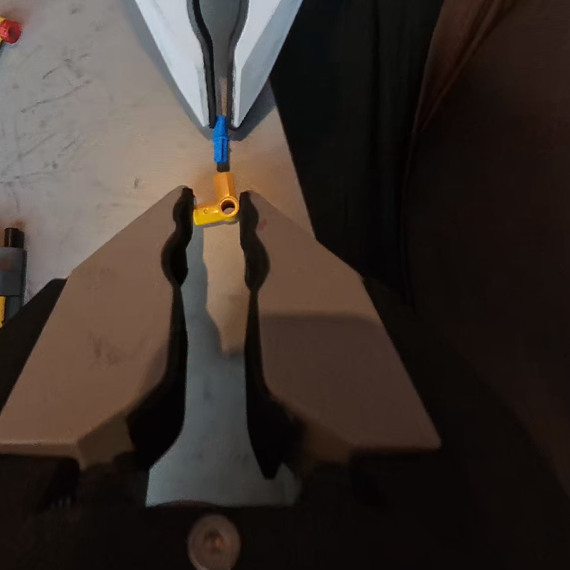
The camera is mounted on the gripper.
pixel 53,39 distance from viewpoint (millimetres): 144
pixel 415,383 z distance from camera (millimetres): 79
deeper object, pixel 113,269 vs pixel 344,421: pixel 113,269
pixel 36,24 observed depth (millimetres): 143
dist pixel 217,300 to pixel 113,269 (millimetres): 60
